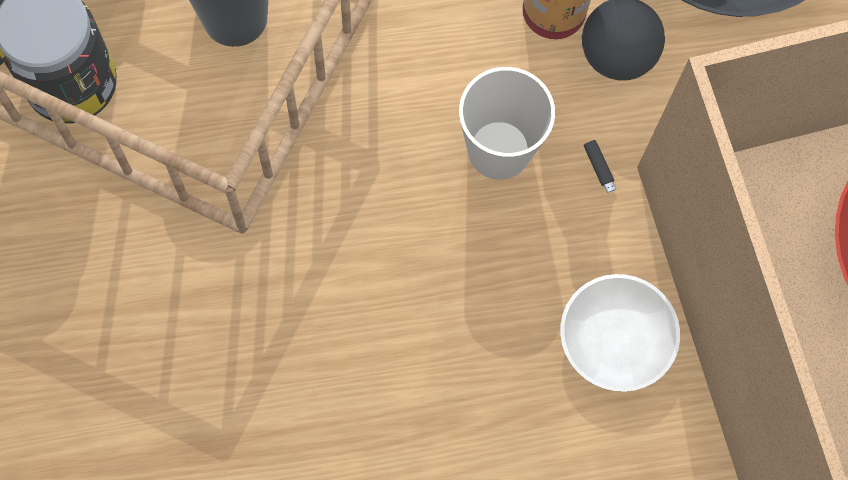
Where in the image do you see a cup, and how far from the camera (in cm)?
[505, 120], 121.6 cm

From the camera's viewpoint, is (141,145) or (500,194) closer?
(141,145)

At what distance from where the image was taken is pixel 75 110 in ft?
3.614

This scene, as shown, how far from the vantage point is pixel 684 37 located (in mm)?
1249

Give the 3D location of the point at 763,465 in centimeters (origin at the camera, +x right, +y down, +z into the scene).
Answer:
(24.2, 16.1, 106.8)

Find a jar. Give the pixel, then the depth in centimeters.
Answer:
[57, 52], 110.8 centimeters

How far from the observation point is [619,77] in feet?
3.946

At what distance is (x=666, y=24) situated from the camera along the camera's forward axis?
1252 millimetres

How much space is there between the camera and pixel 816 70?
107.4 centimetres

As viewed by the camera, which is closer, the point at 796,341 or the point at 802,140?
the point at 796,341

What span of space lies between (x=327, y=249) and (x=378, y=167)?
80 mm

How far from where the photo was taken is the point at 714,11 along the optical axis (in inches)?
47.29

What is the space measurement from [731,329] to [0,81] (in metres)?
0.562

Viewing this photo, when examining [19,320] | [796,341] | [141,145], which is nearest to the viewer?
[796,341]

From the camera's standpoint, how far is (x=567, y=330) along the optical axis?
1.161 metres

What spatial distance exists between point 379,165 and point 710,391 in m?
0.317

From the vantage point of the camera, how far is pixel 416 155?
3.983 ft

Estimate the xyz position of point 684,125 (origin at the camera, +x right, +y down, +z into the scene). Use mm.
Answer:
(183, -80, 1054)

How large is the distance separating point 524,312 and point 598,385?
8.4 centimetres
